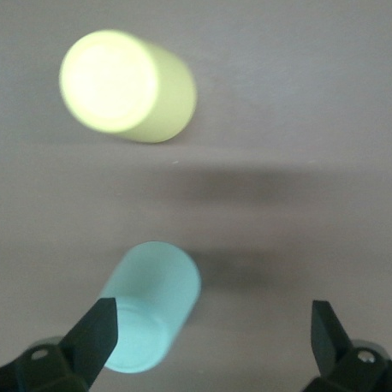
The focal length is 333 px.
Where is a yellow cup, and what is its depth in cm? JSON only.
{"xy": [126, 86], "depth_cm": 18.7}
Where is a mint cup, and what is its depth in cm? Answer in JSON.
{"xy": [151, 302], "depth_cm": 21.8}
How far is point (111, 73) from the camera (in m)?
0.185
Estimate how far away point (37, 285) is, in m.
0.297
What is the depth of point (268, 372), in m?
0.308
